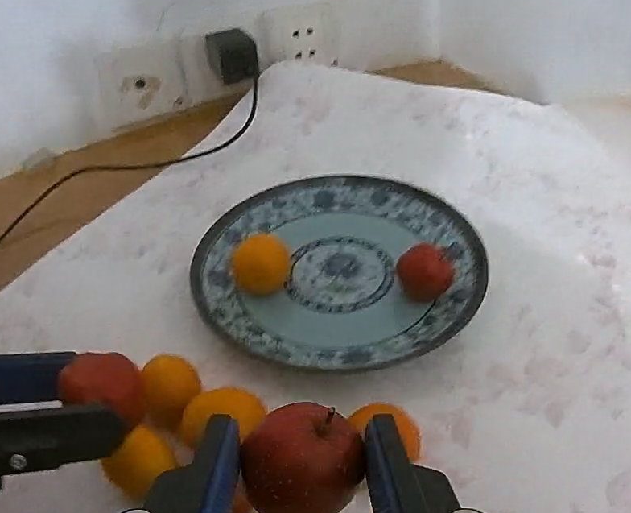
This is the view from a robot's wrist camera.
Camera-to-point (256, 260) range? Use a full sentence.

From the lens, point (256, 260) is about 10.9 in away.

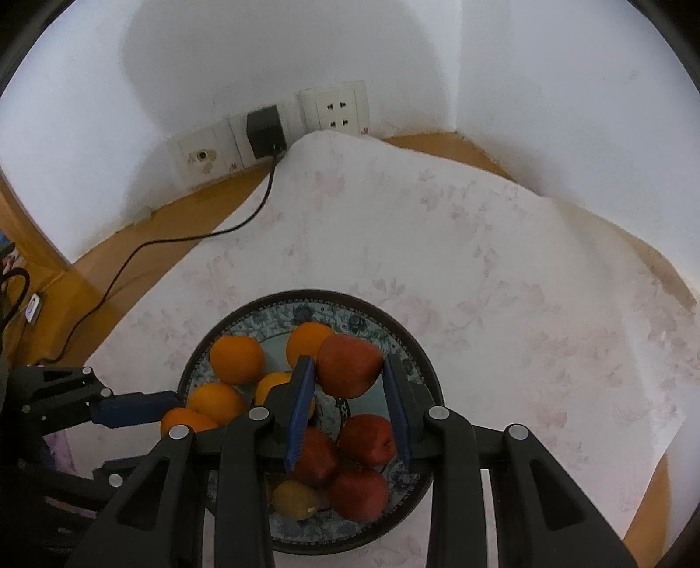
Camera-to-point (277, 369) range? Use a full sentence.

From the lens, point (277, 369) is about 6.9 in away.

